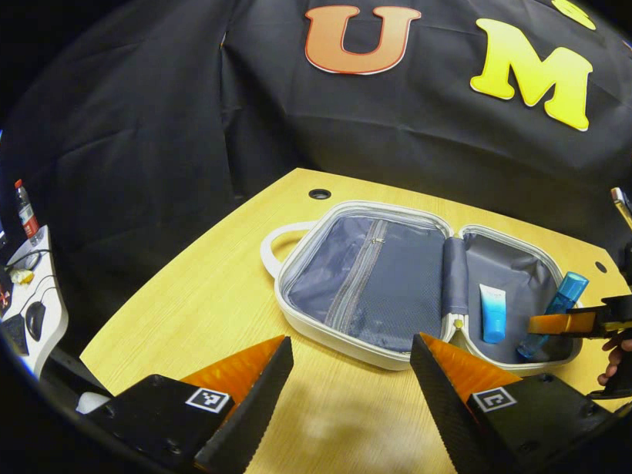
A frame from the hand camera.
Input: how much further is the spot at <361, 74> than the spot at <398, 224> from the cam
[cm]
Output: The gap is 9.2 cm.
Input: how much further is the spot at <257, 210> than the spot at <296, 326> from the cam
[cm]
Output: The gap is 26.0 cm.
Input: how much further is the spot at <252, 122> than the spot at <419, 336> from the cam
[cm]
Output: The gap is 54.7 cm.
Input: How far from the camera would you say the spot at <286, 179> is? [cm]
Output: It's roughly 65.1 cm from the lens.
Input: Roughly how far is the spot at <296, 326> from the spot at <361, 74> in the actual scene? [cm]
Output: Best guess: 63.6 cm.
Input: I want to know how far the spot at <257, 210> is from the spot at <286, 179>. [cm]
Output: The distance is about 17.4 cm.
